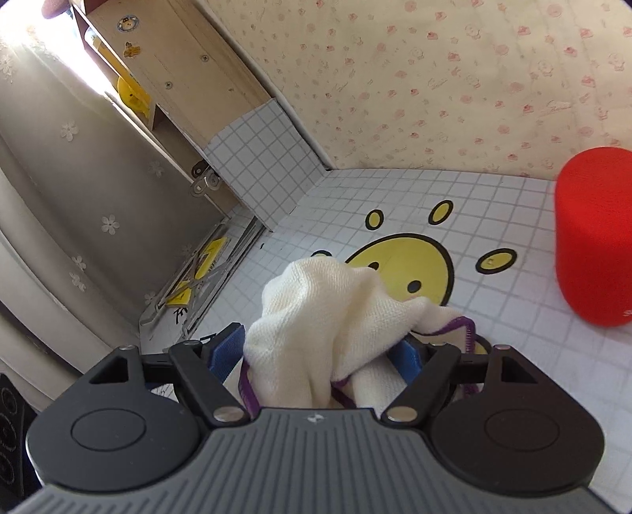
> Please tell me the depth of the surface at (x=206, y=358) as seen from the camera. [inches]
3.7 in
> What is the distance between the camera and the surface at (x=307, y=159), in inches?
17.3 in
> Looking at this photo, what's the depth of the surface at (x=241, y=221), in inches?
21.4 in
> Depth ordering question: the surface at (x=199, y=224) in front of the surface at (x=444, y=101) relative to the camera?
nope
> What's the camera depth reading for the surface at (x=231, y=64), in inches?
13.3 in
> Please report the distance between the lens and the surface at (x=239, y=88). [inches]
14.0 in
